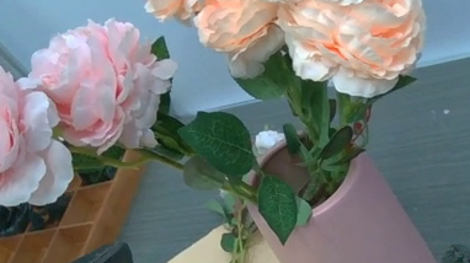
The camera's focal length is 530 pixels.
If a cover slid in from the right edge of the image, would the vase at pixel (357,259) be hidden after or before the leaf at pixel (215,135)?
Before
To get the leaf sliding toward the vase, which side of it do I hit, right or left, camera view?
Left
